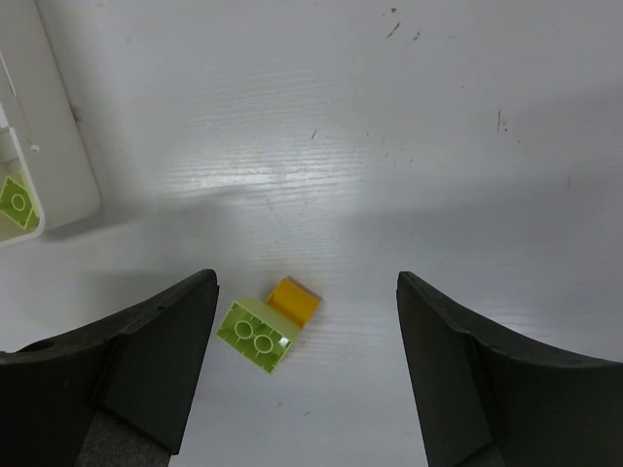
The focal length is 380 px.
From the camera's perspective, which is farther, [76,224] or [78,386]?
[76,224]

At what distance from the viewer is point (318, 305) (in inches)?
10.98

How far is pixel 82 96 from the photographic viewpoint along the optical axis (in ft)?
0.97

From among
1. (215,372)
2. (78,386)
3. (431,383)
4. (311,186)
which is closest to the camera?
(78,386)

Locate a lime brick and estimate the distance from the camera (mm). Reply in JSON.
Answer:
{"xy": [255, 336], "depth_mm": 252}

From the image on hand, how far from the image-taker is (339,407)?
11.44 inches

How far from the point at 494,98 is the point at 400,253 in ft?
0.37

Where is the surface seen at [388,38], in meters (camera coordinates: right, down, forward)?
(0.043, -0.120, 0.237)

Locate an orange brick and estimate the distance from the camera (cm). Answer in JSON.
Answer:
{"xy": [294, 301], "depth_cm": 26.6}

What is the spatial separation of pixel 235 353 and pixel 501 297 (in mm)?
202

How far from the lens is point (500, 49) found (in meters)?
0.22

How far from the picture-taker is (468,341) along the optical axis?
0.08m

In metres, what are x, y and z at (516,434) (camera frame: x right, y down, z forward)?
(0.032, 0.034, 0.062)

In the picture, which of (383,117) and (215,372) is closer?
(383,117)

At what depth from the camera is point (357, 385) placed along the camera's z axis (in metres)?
0.28

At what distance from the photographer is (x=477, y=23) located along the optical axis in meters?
0.22

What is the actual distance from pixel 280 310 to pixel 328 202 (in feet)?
0.27

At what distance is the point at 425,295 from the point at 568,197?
170mm

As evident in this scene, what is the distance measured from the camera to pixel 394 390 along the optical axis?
0.911 ft
